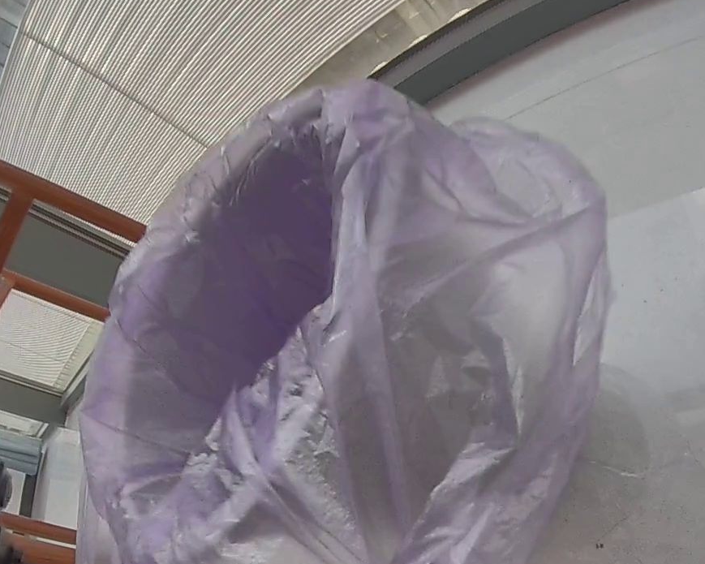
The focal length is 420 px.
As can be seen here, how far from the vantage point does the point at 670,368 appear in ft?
0.755

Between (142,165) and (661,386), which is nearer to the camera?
(661,386)

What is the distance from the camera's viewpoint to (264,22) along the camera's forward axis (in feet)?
2.145

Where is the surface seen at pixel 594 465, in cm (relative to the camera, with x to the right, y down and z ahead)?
(16.3, 11.9, 23.6)

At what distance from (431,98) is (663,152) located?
0.382m

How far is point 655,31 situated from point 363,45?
1.407 ft

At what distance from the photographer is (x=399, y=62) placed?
0.672m

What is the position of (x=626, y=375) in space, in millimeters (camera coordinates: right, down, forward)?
(192, 58, 251)

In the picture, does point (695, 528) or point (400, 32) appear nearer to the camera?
point (695, 528)

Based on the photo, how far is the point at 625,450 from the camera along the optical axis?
22.5 centimetres

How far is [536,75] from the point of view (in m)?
0.495

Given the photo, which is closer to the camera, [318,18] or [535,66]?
[535,66]

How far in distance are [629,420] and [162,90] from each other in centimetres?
86.8

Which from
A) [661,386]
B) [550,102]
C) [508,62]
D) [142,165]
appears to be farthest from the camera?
[142,165]

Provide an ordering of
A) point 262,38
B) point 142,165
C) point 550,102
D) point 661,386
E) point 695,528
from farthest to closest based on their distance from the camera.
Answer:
point 142,165
point 262,38
point 550,102
point 661,386
point 695,528

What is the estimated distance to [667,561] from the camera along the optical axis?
169 mm

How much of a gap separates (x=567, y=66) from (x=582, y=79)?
0.135ft

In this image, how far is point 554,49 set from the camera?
500 millimetres

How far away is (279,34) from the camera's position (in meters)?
0.670

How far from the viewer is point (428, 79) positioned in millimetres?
608

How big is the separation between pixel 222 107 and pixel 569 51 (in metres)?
0.584

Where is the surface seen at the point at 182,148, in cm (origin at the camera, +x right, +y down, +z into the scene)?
(-34.5, -27.7, 86.0)

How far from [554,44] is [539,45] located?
0.081 feet
